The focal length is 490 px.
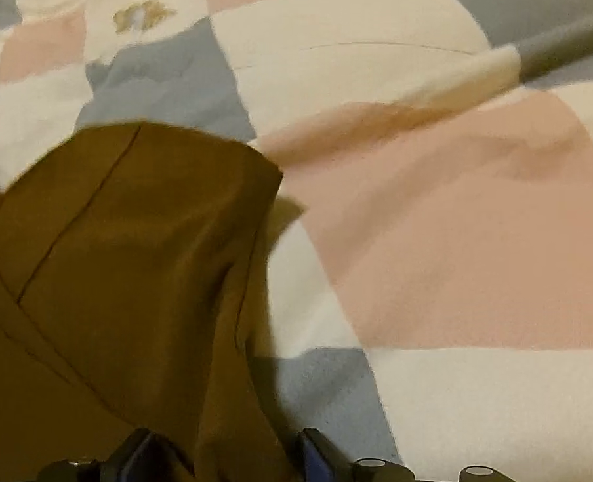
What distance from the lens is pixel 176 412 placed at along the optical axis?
133mm

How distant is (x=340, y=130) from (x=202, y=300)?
0.096 m

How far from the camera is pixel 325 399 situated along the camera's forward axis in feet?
0.492

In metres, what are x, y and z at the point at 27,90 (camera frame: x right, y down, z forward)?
(-0.232, -0.147, 0.382)

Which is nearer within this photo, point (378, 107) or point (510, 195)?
point (510, 195)

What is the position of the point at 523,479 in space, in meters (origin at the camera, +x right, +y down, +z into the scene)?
(0.067, 0.063, 0.117)

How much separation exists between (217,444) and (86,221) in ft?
0.417

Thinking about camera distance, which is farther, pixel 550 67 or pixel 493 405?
pixel 550 67

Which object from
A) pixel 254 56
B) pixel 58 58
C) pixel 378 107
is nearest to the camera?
pixel 378 107

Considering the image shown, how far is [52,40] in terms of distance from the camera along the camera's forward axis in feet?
1.362

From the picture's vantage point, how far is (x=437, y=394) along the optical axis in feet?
0.457

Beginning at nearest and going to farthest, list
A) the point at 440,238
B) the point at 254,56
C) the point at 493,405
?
the point at 493,405
the point at 440,238
the point at 254,56

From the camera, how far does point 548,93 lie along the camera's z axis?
0.607 ft

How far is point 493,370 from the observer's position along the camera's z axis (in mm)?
138

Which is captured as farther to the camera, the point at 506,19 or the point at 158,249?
the point at 506,19

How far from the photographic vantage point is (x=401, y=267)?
0.168m

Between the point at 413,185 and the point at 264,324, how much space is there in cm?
7.8

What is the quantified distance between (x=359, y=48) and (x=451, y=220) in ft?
0.347

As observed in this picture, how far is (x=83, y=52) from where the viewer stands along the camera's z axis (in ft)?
1.240

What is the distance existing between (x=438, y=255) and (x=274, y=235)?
0.062 metres

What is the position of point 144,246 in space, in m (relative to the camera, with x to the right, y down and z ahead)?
(-0.055, 0.001, 0.174)

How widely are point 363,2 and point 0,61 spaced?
1.303 ft

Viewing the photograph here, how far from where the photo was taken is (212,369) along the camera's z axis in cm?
14.0
